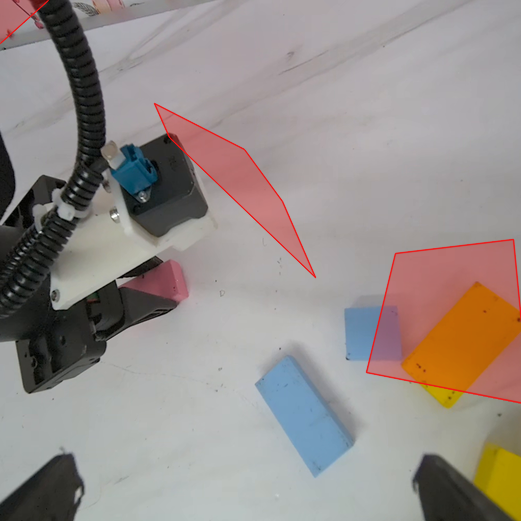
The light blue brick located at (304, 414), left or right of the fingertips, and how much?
My estimate is 4 cm right.
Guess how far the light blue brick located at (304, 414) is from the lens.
That's 21 cm.
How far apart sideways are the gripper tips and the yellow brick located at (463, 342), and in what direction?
I'd say 12 cm right.
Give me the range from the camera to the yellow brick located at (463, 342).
About 19 cm.
